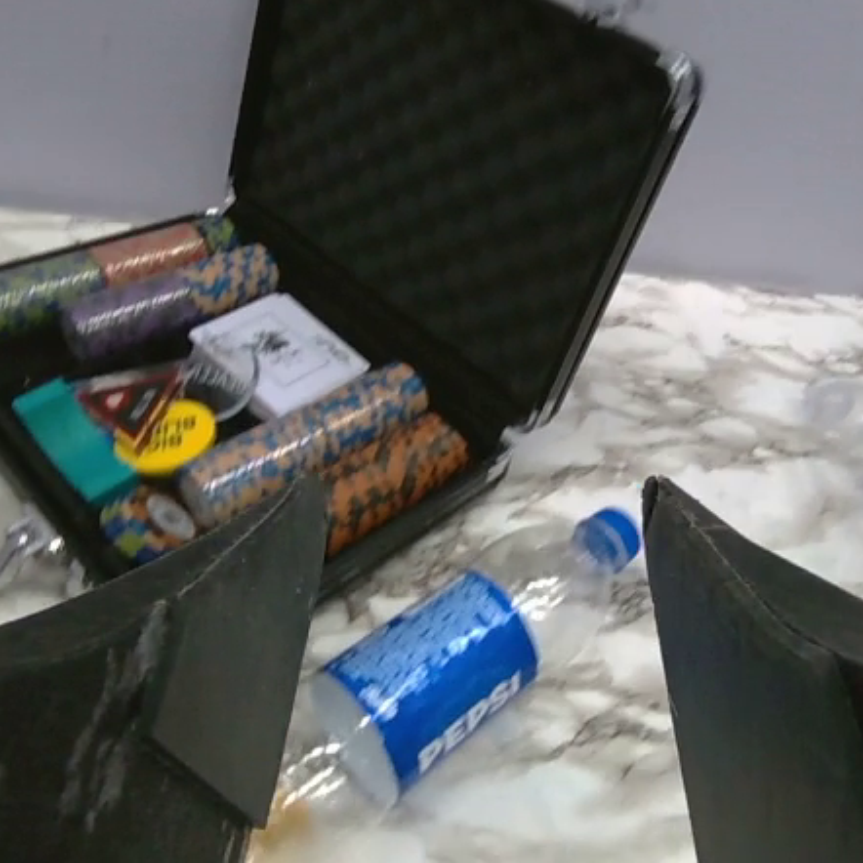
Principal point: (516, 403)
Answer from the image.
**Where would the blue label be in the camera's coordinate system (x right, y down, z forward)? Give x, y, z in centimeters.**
(-2.8, 10.1, 29.4)

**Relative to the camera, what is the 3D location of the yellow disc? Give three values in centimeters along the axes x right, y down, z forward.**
(-17.4, 1.5, 40.0)

